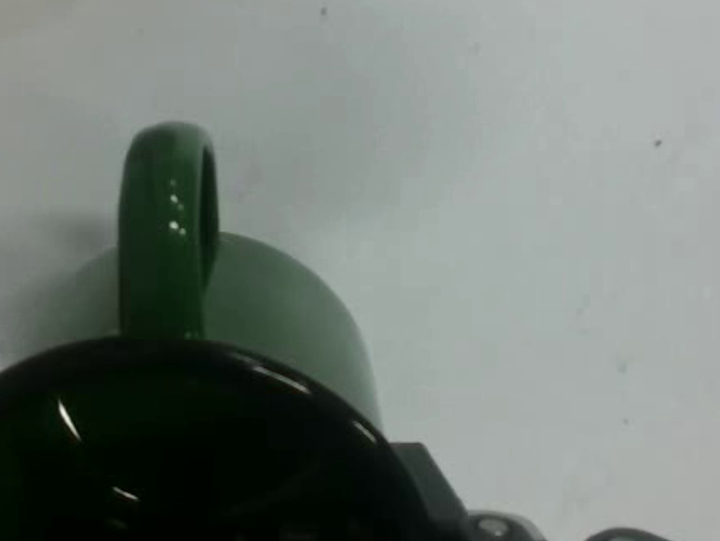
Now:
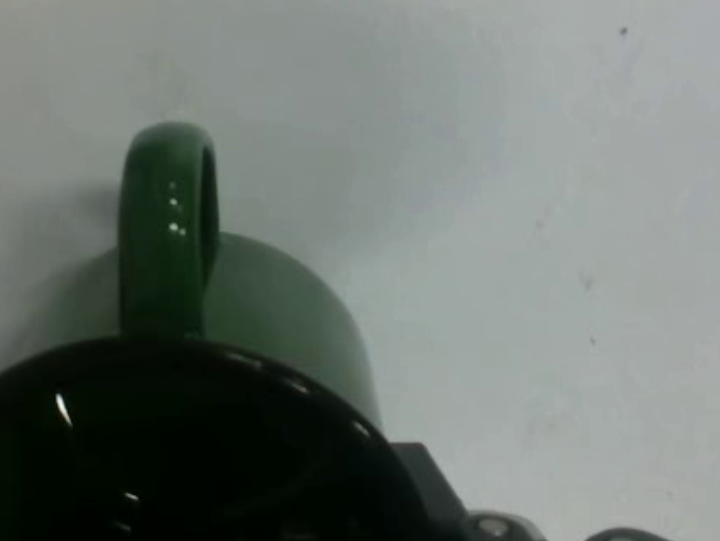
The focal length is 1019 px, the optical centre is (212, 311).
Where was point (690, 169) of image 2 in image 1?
[711, 268]
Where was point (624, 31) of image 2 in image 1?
[653, 143]
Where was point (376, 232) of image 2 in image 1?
[423, 312]
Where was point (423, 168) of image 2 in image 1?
[468, 256]
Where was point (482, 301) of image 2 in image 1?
[519, 380]
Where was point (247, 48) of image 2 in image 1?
[314, 144]
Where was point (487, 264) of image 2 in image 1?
[524, 346]
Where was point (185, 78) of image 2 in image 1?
[257, 168]
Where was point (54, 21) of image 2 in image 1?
[144, 114]
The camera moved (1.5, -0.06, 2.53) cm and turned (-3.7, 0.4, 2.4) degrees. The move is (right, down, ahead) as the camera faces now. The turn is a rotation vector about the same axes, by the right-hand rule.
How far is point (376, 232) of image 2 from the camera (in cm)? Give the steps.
In image 1: (423, 312)
Lens distortion: small
Corrected for the turn = (423, 312) rotated by (3.7, -0.4, -2.4) degrees = (415, 237)
Parallax in x = 415 − 376 = 39 px
Pixels from centre = 415 − 212 = 203 px
Depth = (focal length × move right − pixels from centre × move ahead) / parallax = (1019 × 1.5 − 203 × 2.53) / 39 = (1528.5 − 513.59) / 39 = 1014.91 / 39 = 26.0 cm
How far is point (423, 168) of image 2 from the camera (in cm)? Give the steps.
In image 1: (468, 256)
Lens distortion: small
Corrected for the turn = (468, 256) rotated by (3.7, -0.4, -2.4) degrees = (458, 179)
Parallax in x = 458 − 423 = 35 px
Pixels from centre = 458 − 212 = 246 px
Depth = (focal length × move right − pixels from centre × move ahead) / parallax = (1019 × 1.5 − 246 × 2.53) / 35 = (1528.5 − 622.38) / 35 = 906.12 / 35 = 25.9 cm
